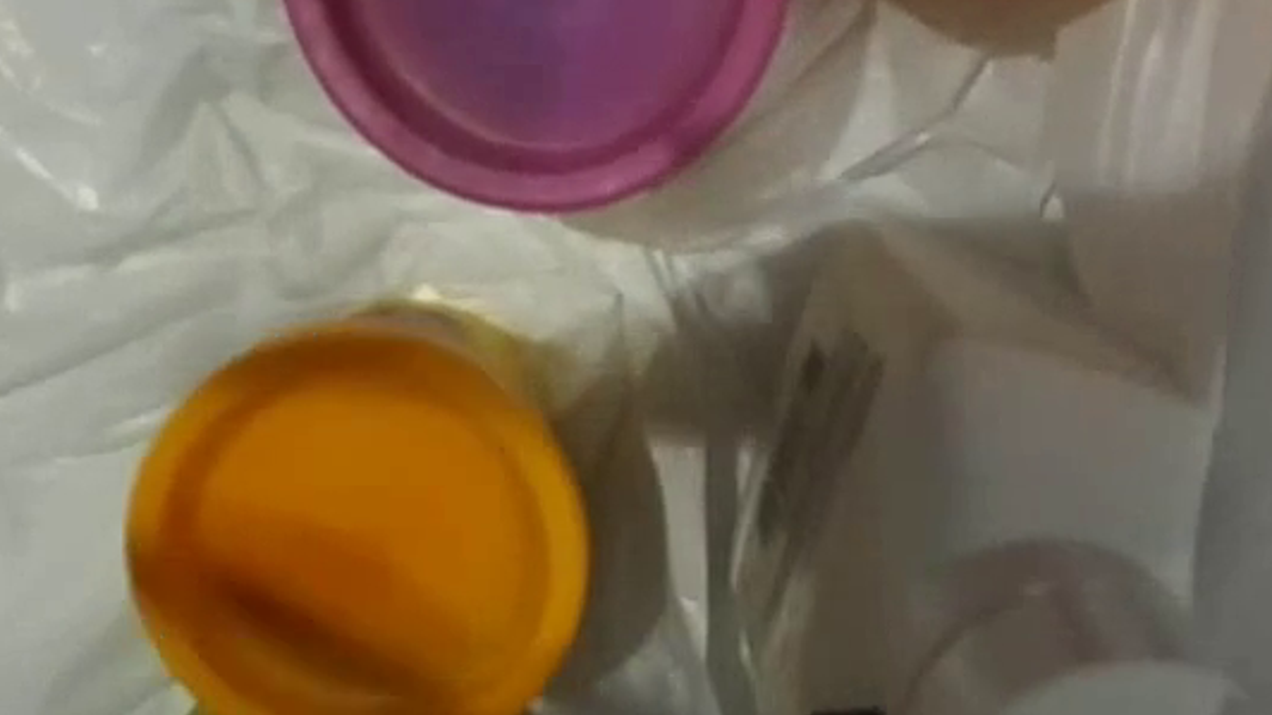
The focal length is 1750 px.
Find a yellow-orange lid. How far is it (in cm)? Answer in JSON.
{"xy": [357, 512], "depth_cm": 19.5}
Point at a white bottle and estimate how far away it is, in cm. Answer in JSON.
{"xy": [974, 512], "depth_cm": 16.4}
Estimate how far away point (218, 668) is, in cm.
19.8
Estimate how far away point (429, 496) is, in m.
0.195
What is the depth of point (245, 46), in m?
0.220
